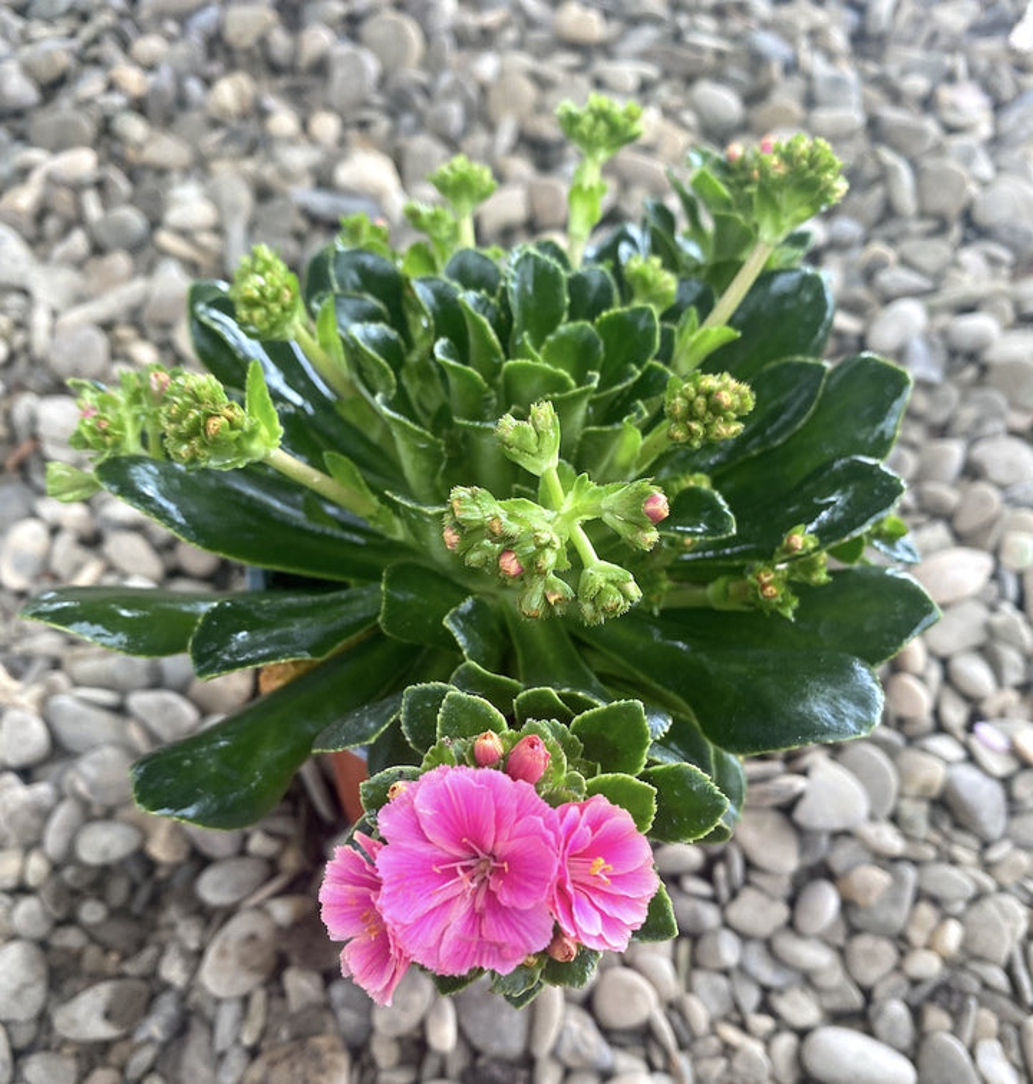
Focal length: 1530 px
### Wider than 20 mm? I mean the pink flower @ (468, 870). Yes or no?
yes

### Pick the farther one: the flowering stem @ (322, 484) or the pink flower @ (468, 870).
That would be the flowering stem.

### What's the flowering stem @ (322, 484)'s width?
It measures about 5 mm.

